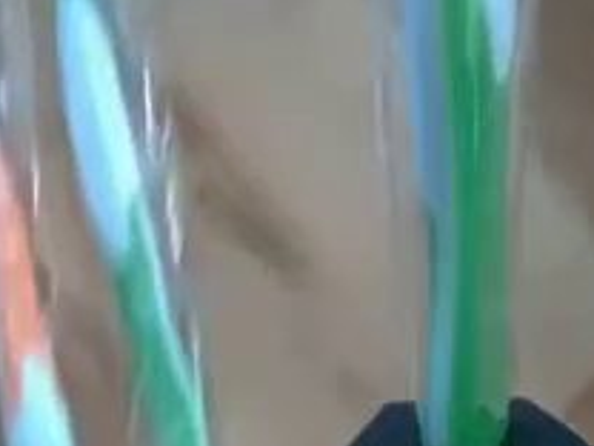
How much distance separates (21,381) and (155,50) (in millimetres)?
75

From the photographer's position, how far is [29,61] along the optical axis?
0.683ft

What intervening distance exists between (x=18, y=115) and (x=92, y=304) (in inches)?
1.76

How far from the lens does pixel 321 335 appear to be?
18.7cm

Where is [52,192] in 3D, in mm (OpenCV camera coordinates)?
(-52, -6, 204)

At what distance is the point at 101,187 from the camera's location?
0.653 ft

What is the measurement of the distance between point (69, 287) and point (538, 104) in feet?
0.34

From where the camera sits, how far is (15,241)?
0.665 feet

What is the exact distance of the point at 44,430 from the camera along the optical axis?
194 mm

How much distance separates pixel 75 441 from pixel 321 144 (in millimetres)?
79

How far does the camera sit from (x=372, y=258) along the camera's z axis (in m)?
0.19

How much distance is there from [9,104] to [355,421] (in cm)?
10.1

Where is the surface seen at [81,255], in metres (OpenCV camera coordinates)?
(-0.045, 0.007, 0.200)

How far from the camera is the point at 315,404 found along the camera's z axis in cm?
18.5

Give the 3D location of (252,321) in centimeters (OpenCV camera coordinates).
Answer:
(-0.9, 2.0, 19.1)

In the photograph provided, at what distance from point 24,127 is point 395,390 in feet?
0.32

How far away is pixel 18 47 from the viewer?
0.21 meters

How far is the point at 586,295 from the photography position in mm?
175
